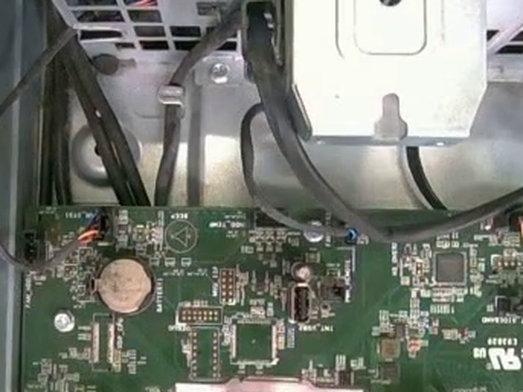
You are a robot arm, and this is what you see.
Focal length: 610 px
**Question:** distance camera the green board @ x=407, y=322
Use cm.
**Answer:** 22.8 centimeters

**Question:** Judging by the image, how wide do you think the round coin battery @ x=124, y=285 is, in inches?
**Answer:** 0.8 inches

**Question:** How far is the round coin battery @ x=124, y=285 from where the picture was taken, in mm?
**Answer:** 224 millimeters

